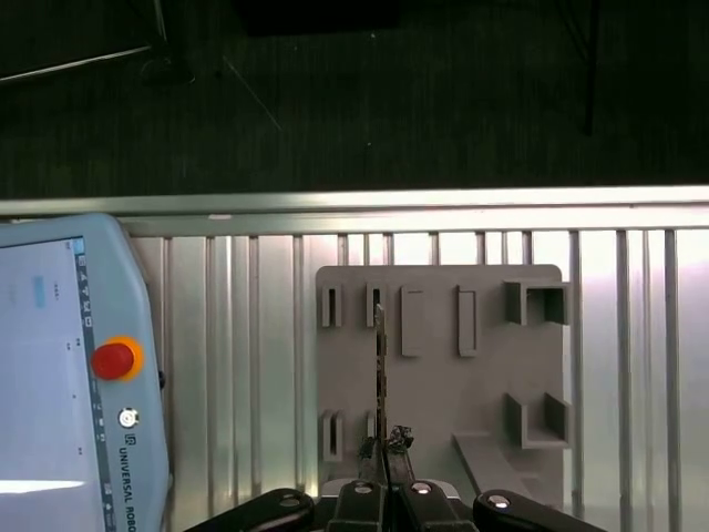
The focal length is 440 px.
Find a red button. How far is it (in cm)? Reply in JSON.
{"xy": [112, 360], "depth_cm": 34.0}
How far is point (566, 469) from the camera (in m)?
0.371
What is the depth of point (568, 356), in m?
0.372
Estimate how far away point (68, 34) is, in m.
1.244
